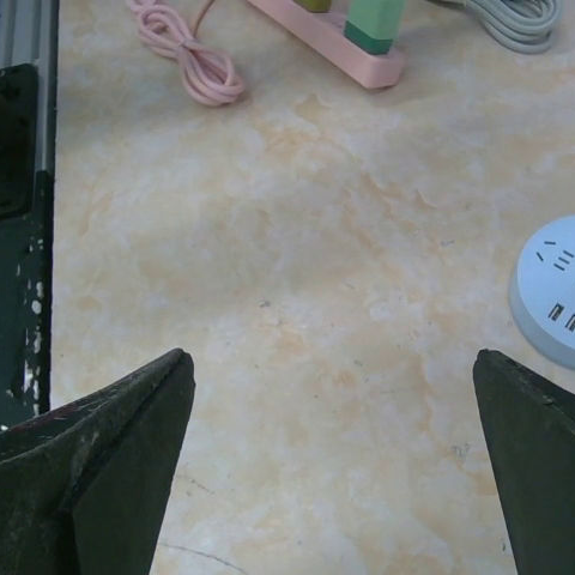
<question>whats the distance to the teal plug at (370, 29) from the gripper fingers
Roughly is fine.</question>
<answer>37 cm</answer>
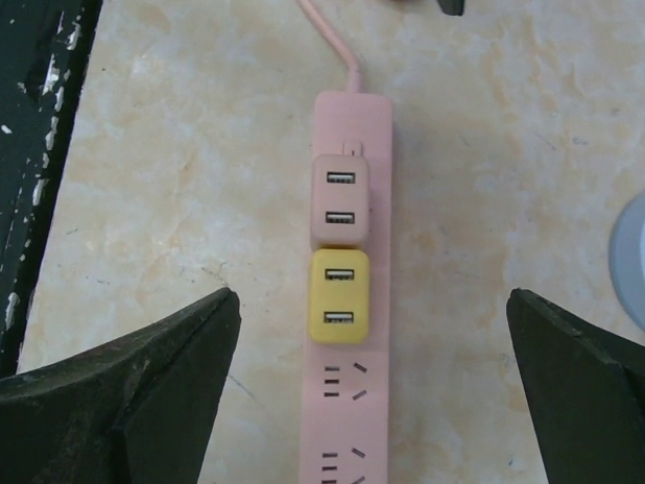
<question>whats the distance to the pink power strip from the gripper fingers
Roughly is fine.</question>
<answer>11 cm</answer>
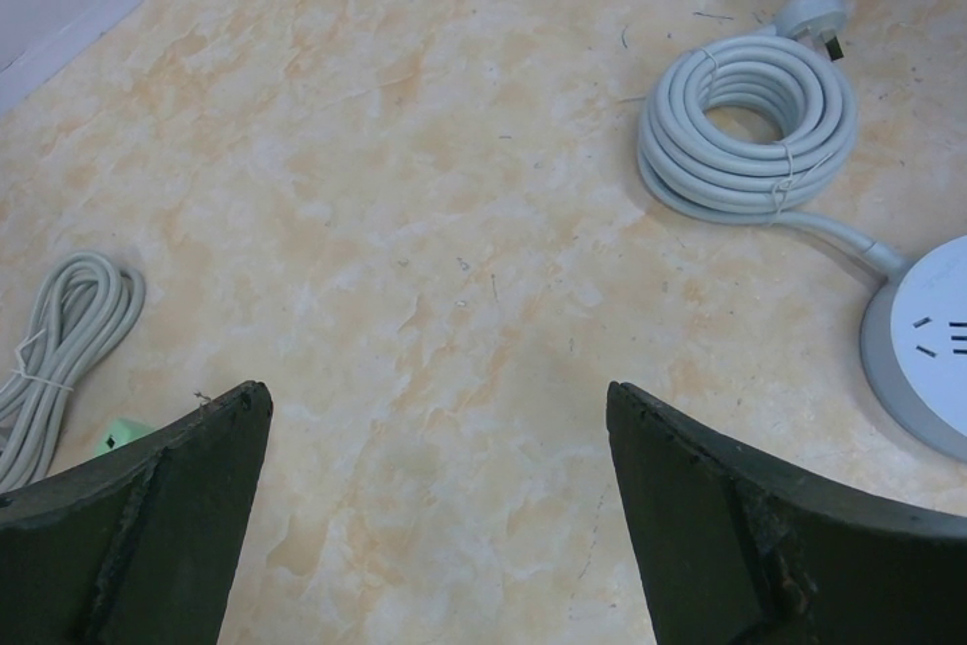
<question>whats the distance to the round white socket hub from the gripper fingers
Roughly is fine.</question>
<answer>25 cm</answer>
